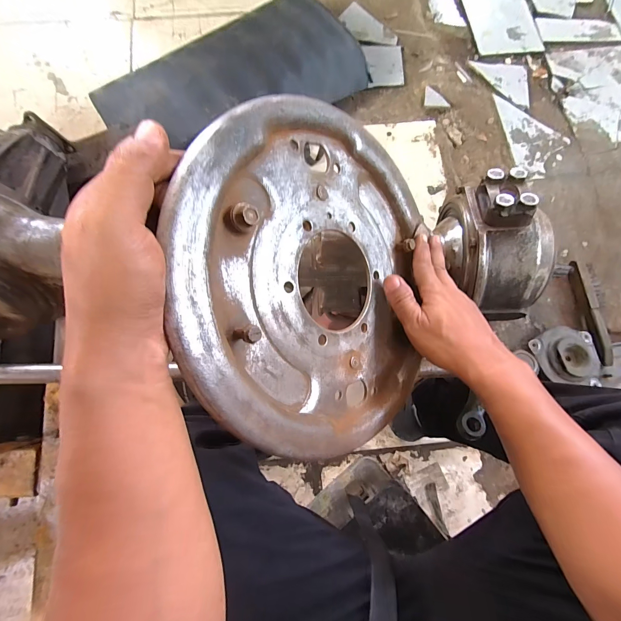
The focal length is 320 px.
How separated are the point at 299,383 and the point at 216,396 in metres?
0.081

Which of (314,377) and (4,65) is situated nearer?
(314,377)

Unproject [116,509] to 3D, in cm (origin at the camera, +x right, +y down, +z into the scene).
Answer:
(-9.8, 10.1, 16.3)

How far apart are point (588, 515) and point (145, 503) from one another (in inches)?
11.65

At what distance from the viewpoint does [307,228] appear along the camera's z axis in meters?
0.277

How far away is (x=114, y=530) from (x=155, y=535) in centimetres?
2.0

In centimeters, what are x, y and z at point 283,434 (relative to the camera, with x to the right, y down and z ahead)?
(-2.0, 9.2, 23.9)

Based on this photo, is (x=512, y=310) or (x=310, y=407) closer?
(x=310, y=407)

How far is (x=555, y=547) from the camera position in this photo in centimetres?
25.1

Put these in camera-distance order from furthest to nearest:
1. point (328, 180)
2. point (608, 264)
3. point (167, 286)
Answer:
1. point (608, 264)
2. point (328, 180)
3. point (167, 286)

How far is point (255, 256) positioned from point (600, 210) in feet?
3.141

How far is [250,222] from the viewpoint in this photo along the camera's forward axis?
22.5cm

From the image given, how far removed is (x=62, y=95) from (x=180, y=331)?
1039 mm

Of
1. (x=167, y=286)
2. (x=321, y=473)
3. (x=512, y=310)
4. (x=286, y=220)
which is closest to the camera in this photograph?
(x=167, y=286)

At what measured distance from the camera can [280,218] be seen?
258mm

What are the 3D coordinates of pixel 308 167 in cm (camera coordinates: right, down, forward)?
(-0.1, -12.4, 27.9)

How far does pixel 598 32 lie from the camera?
922mm

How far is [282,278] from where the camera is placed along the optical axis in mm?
258

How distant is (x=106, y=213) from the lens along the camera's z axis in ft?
0.481

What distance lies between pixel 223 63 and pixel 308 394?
0.784 meters

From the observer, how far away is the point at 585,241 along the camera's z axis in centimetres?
77.4

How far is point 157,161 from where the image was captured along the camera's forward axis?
0.160m

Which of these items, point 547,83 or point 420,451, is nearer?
point 420,451
